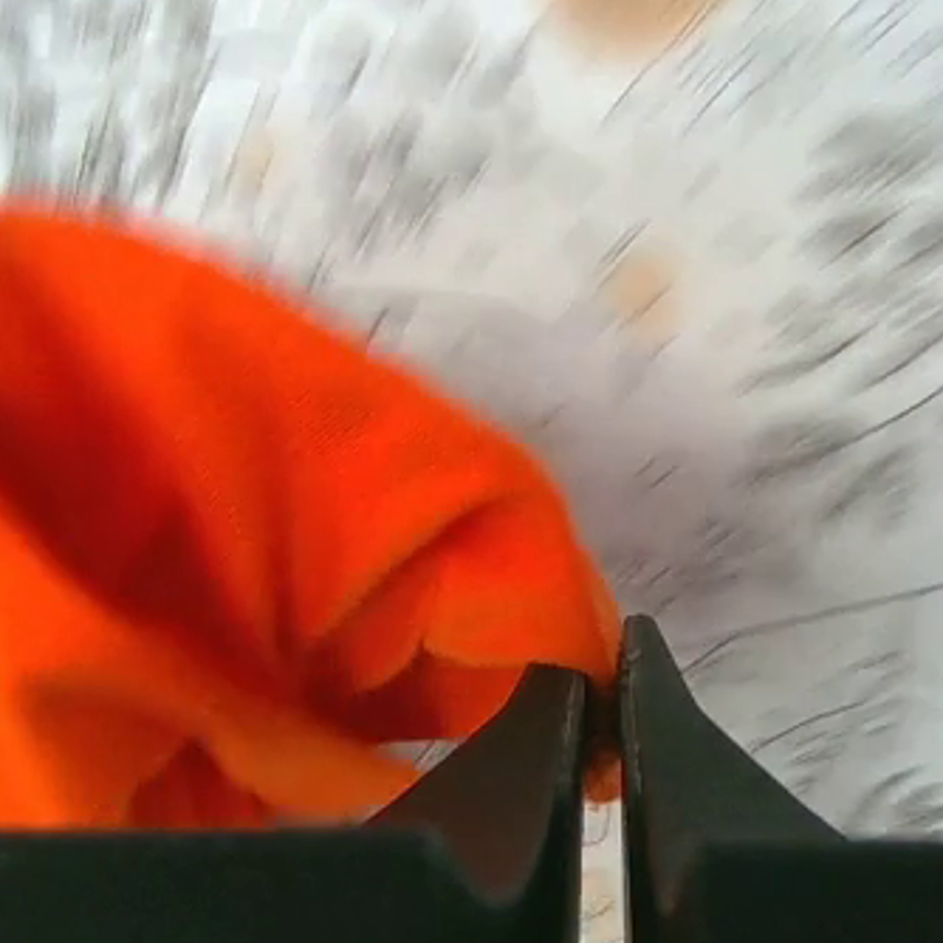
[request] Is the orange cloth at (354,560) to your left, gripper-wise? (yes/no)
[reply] Yes
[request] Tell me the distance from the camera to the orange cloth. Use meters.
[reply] 0.194
